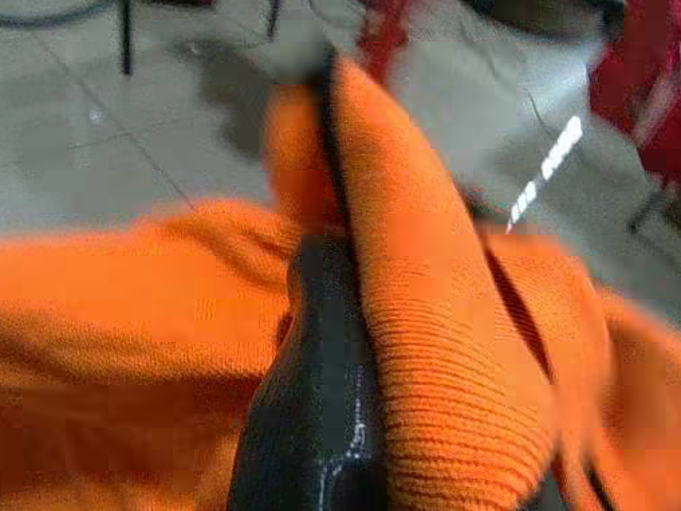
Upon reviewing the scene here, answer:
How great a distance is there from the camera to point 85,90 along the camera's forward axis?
3.959 feet

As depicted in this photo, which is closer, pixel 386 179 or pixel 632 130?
pixel 386 179

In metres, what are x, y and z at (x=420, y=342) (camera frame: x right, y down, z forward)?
(0.009, 0.010, 0.061)

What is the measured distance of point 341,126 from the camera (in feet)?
0.253

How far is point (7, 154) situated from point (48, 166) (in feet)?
0.272

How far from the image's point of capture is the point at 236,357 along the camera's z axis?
0.095 metres

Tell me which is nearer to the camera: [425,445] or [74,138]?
[425,445]

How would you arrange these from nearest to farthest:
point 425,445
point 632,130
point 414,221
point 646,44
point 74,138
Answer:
point 425,445 → point 414,221 → point 646,44 → point 632,130 → point 74,138

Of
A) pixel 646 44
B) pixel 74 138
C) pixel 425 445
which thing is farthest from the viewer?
pixel 74 138

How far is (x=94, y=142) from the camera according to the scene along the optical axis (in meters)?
1.108

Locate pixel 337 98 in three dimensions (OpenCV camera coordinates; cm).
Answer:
(-0.1, -2.4, 8.0)

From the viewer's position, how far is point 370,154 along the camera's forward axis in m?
0.095

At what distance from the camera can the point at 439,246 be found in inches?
2.91

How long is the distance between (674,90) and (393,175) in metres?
0.742

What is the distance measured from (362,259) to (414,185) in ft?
0.050

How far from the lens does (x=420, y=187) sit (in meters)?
0.083

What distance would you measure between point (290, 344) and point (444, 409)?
0.021 meters

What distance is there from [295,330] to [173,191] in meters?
1.078

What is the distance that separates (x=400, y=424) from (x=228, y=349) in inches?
1.82

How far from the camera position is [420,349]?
0.061 metres

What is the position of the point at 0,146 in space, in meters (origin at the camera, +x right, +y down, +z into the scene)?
(-0.670, -0.214, 1.038)

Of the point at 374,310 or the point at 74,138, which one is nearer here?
the point at 374,310

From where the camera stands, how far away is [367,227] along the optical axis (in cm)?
8.1
